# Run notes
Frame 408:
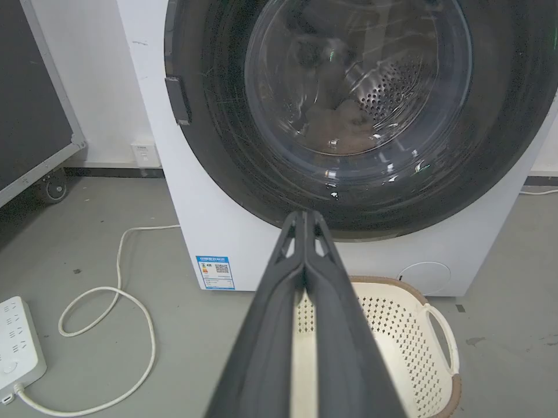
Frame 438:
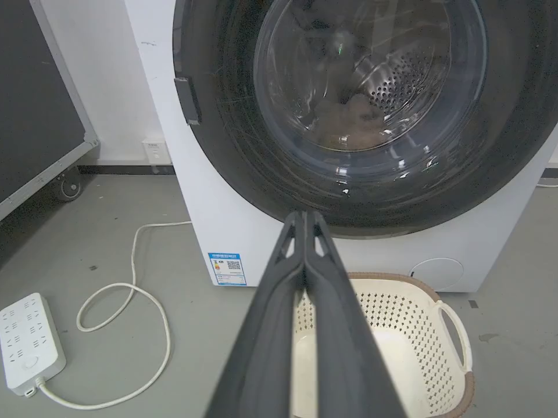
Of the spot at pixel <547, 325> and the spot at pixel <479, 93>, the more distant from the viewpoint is the spot at pixel <547, 325>.
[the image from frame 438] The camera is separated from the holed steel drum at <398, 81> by 39.4 cm.
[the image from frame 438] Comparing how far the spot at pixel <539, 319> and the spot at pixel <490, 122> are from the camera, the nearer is the spot at pixel <490, 122>.
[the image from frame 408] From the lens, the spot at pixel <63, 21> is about 87.9 cm away.
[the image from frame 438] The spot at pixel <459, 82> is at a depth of 36.9 cm.
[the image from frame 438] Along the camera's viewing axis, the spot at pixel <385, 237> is 47.2 cm out.
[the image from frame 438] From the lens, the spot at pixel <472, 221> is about 47.8 cm away.
